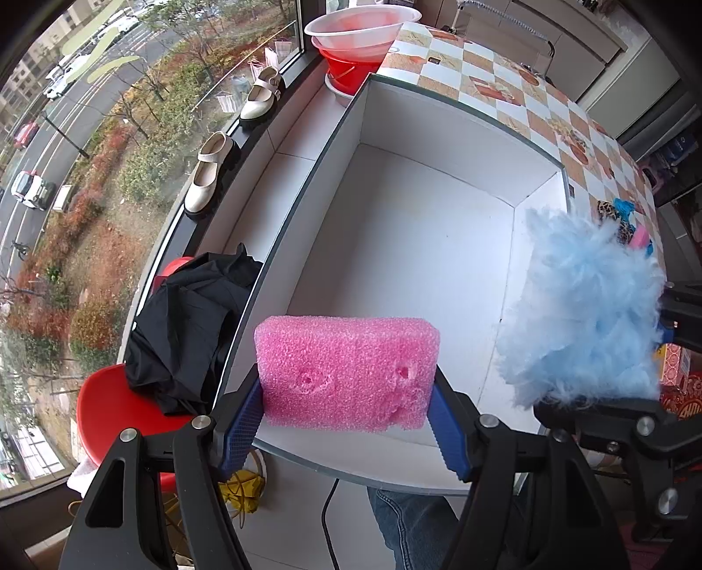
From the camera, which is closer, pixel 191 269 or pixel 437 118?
pixel 437 118

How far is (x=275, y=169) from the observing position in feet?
2.81

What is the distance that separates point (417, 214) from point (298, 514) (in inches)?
36.73

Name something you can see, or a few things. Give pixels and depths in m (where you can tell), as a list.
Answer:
- pink foam sponge (346, 372): 0.096 m
- red chair (106, 407)
- big empty white box (408, 246): 0.243 m

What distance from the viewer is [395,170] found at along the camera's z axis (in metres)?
0.26

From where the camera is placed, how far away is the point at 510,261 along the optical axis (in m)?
0.25

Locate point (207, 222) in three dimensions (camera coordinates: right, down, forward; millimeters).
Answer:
(-371, -207, 644)

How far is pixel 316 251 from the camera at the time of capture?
23.8cm

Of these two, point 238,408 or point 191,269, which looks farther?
point 191,269

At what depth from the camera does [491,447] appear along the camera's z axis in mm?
61

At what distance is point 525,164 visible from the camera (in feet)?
0.63

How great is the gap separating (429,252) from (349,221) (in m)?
0.08

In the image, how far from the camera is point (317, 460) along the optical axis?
12.6 cm

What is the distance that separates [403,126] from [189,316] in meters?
0.39

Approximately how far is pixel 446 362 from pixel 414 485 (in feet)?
0.41

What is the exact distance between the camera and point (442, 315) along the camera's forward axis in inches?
9.23

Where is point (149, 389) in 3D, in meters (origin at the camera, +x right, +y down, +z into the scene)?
(-0.351, 0.162, 0.374)

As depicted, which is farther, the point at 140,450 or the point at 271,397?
the point at 271,397
